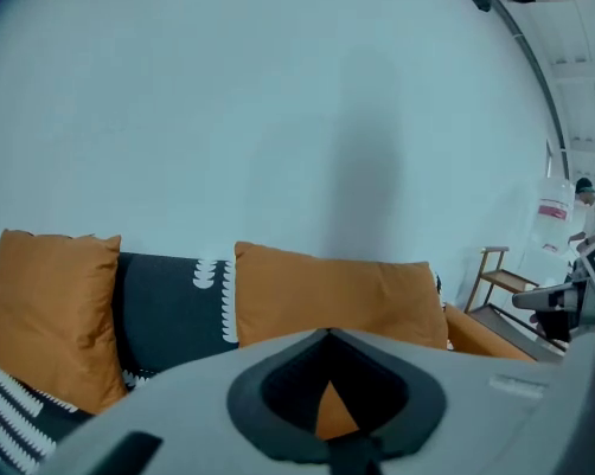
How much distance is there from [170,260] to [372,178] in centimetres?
54.3

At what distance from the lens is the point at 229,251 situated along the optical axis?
423 mm

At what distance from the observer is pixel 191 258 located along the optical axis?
1.303 ft

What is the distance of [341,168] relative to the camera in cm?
42.4

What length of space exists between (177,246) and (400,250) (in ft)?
2.078

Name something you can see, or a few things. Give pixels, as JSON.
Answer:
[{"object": "wide cushion", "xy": [337, 293]}]

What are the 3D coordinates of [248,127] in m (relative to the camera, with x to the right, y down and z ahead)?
(-0.114, -0.244, 0.364)

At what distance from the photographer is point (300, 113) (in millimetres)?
373

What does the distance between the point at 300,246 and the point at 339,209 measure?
0.141 metres

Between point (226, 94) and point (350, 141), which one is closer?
point (226, 94)

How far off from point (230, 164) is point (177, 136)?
141mm

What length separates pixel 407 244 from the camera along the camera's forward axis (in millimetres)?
523

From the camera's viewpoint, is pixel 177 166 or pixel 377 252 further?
pixel 377 252

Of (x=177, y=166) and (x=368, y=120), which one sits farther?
(x=368, y=120)

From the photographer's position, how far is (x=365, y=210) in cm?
46.4

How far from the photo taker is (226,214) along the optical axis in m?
0.404

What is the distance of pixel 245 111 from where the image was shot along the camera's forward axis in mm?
353

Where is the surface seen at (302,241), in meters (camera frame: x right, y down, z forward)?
(0.013, 0.009, 0.453)
